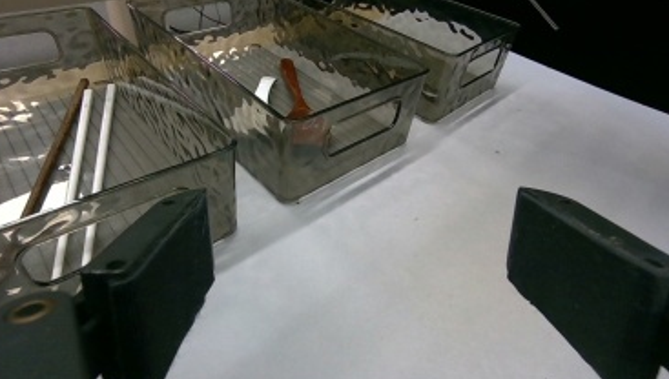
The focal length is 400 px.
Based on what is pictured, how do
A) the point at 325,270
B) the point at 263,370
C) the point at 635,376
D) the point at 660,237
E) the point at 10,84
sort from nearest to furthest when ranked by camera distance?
the point at 635,376 → the point at 263,370 → the point at 325,270 → the point at 660,237 → the point at 10,84

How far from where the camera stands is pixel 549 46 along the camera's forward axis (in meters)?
0.707

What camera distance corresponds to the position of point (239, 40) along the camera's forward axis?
1.579 ft

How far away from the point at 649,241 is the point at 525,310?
0.150m

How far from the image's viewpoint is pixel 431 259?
0.281m

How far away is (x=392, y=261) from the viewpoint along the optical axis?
0.276 m

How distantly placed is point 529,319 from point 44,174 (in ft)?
1.159

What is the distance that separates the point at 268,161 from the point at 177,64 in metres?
0.138

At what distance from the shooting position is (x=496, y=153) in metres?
0.387

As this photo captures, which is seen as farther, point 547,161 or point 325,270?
point 547,161

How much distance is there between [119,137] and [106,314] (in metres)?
0.314

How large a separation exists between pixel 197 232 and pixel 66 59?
382 millimetres

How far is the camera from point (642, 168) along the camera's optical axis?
400 mm

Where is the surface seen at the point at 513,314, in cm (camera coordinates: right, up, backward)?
(11.5, -8.0, -25.6)

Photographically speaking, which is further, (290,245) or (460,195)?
(460,195)

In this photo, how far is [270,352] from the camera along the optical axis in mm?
219

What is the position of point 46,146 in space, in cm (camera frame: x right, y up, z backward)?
(-23.5, 3.5, -31.7)

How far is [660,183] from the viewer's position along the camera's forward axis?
0.384 meters

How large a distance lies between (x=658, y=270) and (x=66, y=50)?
0.450 meters

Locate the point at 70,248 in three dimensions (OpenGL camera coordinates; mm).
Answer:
(-168, -38, -248)

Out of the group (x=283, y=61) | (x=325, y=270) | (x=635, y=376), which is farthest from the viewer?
(x=283, y=61)

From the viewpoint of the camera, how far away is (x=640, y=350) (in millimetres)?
67
